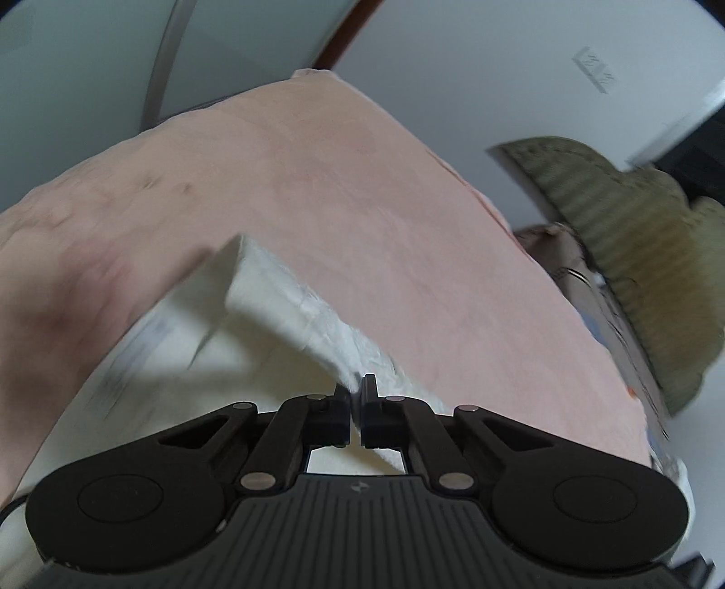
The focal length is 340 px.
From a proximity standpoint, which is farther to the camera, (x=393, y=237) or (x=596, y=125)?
(x=596, y=125)

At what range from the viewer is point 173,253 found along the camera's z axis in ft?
0.650

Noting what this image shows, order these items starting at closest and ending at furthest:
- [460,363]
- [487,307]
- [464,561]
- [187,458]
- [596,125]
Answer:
[464,561]
[187,458]
[460,363]
[487,307]
[596,125]

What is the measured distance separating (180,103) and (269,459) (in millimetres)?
851

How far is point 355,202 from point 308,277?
4.52 inches

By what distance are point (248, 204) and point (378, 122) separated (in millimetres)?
304

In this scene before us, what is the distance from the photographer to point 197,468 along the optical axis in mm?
59

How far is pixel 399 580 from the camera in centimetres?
3.9

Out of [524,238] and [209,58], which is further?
[524,238]

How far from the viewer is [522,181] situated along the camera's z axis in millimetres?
1112

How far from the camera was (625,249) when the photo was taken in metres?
1.030

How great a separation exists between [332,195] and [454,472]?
29.1 cm

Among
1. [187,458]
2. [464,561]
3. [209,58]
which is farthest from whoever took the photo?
[209,58]

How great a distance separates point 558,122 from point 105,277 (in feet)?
4.299

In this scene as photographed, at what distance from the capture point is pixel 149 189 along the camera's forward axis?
0.200 m

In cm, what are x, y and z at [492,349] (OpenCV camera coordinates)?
(14.8, 5.1, 35.3)

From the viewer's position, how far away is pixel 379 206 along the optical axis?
349mm

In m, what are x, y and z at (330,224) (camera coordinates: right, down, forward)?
(-0.025, -0.069, 0.294)

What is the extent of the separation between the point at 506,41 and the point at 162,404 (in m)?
1.315

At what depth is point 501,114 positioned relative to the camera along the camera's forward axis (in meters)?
1.000

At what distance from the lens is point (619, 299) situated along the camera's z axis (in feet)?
3.778

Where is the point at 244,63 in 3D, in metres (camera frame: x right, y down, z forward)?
(-0.306, -0.641, 0.703)

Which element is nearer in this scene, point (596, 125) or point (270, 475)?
point (270, 475)
